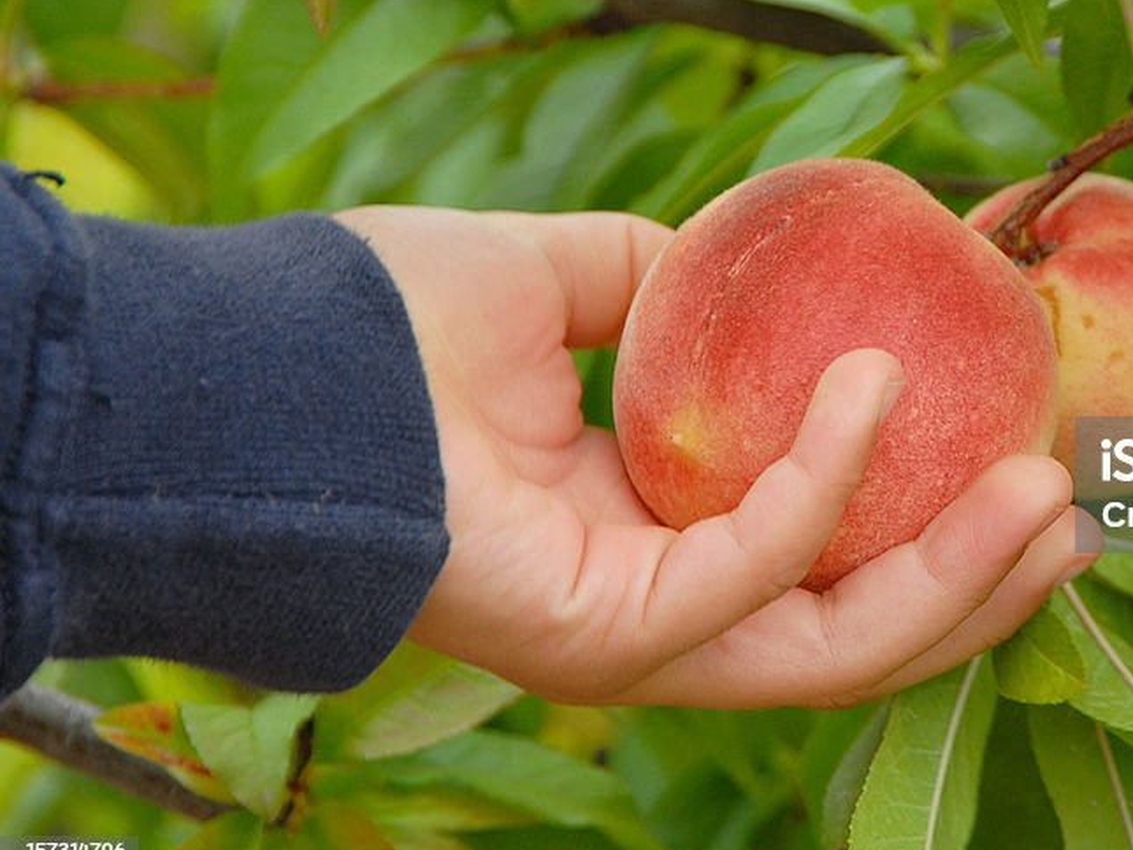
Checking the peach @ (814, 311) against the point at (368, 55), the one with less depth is the peach @ (814, 311).
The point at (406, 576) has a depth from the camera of 40.6 cm.
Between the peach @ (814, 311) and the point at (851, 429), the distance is 2.9 cm.
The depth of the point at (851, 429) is 38.9 cm.
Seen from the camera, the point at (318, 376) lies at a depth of 40.9 cm.
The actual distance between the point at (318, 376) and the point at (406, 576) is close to 3.3 cm.
